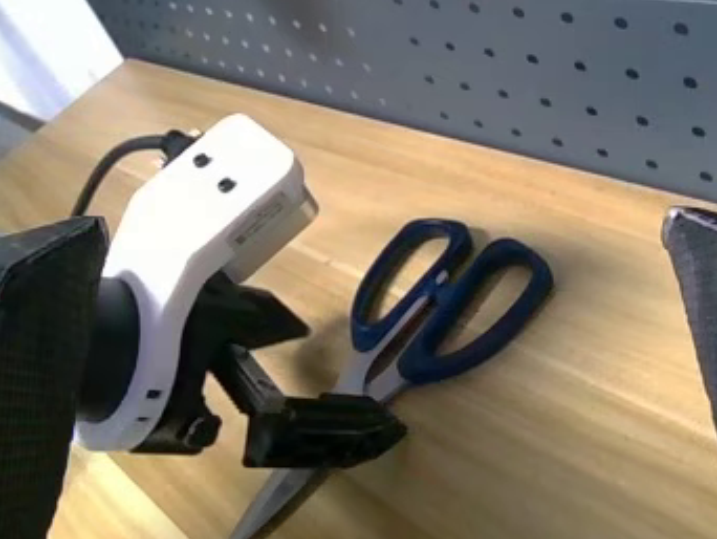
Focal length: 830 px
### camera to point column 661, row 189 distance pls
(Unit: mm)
384mm

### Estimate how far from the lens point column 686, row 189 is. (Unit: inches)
14.8in

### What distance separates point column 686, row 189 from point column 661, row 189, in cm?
1.2cm

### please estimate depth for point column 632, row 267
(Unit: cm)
35.4cm

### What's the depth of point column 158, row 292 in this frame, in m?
0.273m

